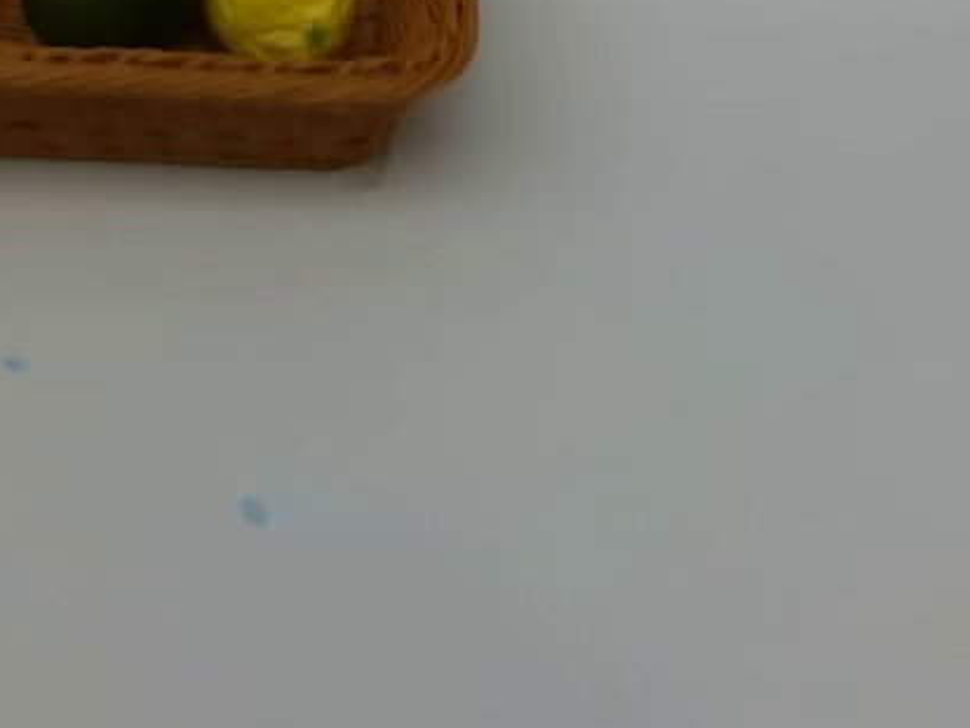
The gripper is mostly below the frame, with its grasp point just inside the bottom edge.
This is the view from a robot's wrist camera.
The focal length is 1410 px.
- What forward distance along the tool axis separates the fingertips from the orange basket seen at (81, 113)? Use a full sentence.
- Moving straight along its axis, the tool tip reaches the level of the orange basket seen at (81, 113) after 415 mm.
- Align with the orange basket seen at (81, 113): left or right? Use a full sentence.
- Compared with the jaws, the orange basket seen at (81, 113) is off to the left.
